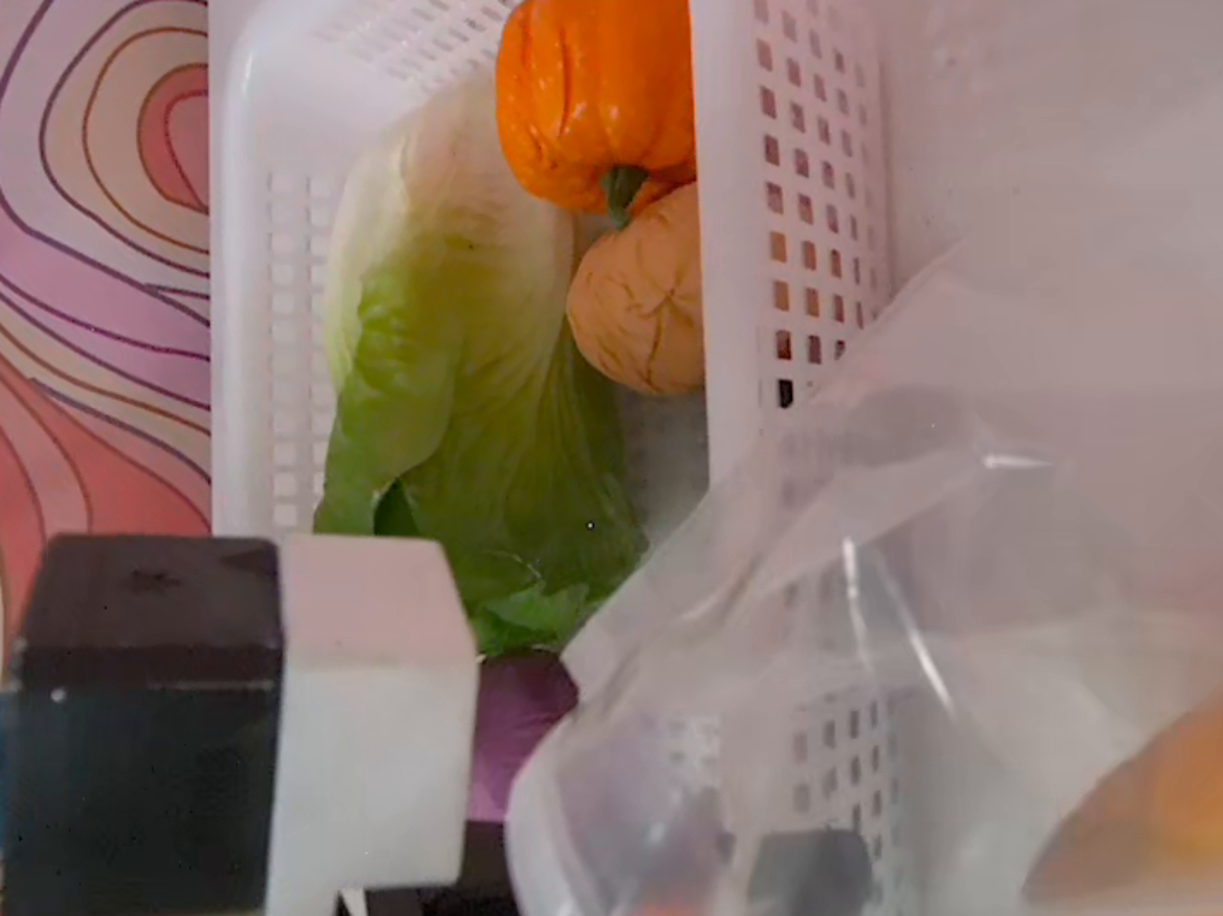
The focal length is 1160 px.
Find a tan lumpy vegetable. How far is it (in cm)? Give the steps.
Location: (641, 274)
Opposite edges: (631, 220), (638, 390)
Apparent span = √((638 - 631)² + (390 - 220)²) = 170 px
Real span ≈ 4.5 cm
Distance from the camera = focal length × real span / apparent span = 1160 × 4.5 / 170 = 30.7 cm
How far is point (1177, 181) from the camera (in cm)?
27.1
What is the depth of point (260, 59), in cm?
41.1
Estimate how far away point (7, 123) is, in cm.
70.7
